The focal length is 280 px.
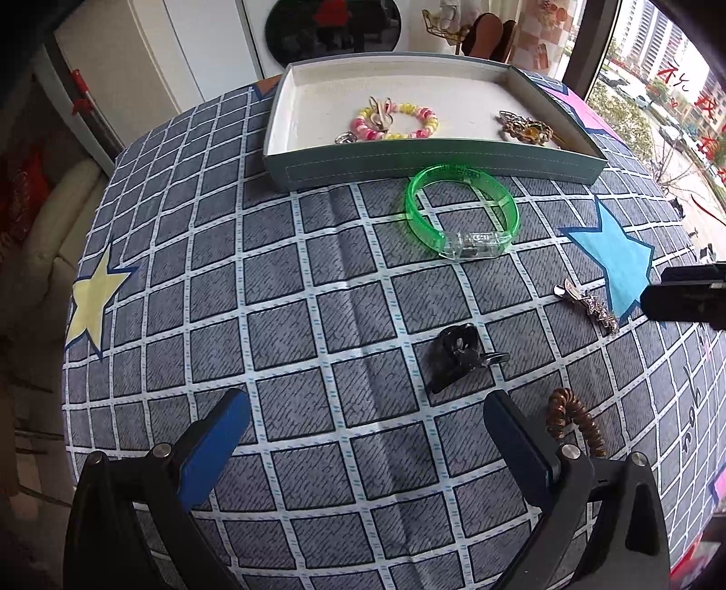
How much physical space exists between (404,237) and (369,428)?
0.112m

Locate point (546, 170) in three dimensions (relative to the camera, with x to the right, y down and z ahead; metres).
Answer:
(0.150, -0.116, 0.176)

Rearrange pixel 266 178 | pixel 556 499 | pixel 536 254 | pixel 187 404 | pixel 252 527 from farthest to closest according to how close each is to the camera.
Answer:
1. pixel 266 178
2. pixel 536 254
3. pixel 187 404
4. pixel 252 527
5. pixel 556 499

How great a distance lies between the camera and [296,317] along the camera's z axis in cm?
15.2

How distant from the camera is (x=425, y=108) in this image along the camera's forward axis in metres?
0.202

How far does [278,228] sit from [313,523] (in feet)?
0.587

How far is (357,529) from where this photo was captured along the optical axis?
0.110m

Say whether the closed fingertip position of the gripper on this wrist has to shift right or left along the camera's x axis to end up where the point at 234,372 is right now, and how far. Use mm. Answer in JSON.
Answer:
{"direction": "left", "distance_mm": 73}

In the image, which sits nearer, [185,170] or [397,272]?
[397,272]

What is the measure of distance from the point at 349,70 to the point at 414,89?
3.44 inches

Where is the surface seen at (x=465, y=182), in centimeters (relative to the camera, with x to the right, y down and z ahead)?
(7.3, -9.4, 18.2)

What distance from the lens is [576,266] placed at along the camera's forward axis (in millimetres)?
156

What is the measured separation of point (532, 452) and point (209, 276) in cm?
19.5

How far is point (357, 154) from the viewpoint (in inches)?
6.36

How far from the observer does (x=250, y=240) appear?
0.569 feet

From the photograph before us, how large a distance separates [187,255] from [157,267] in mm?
32

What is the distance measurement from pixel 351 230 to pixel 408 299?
56 mm

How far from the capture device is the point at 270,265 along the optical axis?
0.165 meters

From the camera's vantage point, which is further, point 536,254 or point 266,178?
point 266,178

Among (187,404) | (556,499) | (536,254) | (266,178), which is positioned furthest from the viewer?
(266,178)

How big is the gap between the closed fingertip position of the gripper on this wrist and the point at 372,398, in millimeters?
11

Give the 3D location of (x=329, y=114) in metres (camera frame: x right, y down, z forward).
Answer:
(-0.035, -0.190, 0.221)

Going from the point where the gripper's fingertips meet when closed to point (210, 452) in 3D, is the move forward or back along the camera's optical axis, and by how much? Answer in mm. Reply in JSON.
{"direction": "back", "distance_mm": 60}

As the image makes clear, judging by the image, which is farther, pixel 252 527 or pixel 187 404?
pixel 187 404

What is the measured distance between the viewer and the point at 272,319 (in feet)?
0.500

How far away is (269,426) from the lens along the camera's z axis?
0.131 meters

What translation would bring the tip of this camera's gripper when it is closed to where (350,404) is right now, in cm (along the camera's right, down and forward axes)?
(-0.7, 1.2, 0.3)
